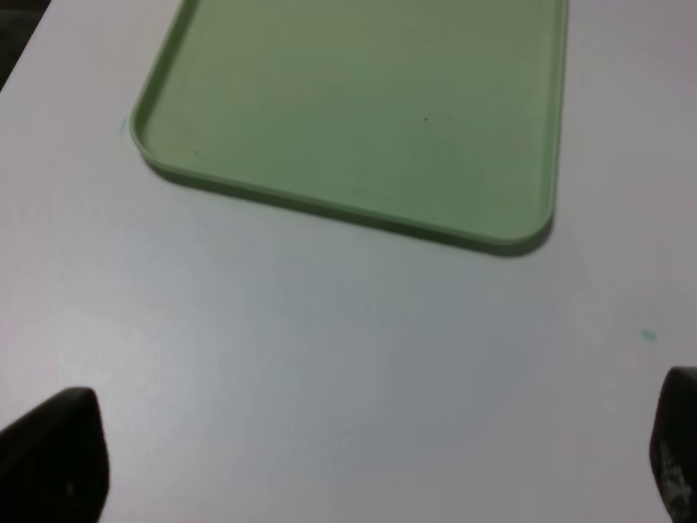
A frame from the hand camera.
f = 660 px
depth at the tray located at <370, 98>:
0.46 metres
